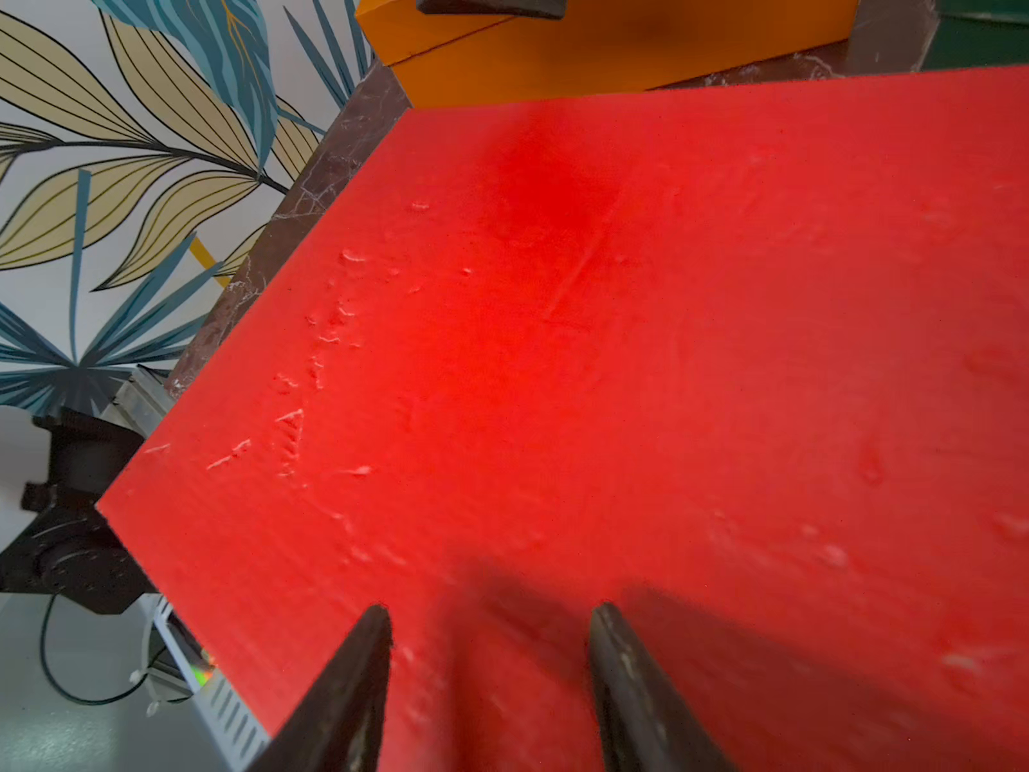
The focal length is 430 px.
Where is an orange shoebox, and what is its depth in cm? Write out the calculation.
Location: (620, 44)
Edges: (377, 53), (787, 53)
Apparent span = 787 - 377 = 410 px
Physical span ≈ 31.2 cm
Depth = focal length · physical span / apparent span = 430 · 31.2 / 410 = 32.7 cm
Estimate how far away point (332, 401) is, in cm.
16.8
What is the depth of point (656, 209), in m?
0.158
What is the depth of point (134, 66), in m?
0.448
